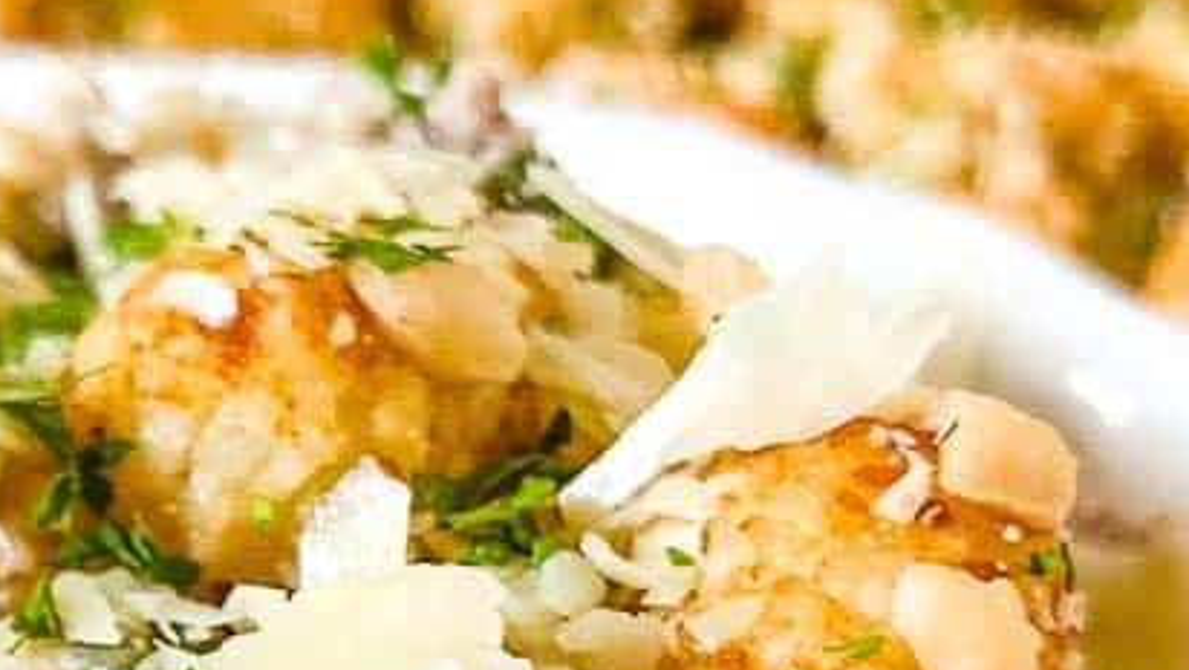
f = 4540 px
[request] Depth to the surface at (904, 584), please. (Unit: inches) Just the number.
[reply] 10.1
[request] How far is the surface at (370, 397) to the shaved cheese flake @ (769, 382)? (Unit: inches) Just the number.
[reply] 0.9
[request] Length of the straight line joining the surface at (904, 584) and the surface at (434, 622)? (Unit: inches) Just the number.
[reply] 1.1
[request] From this vantage point, how far off is the shaved cheese flake @ (769, 382)? (Unit: inches) Just the number.
[reply] 10.3
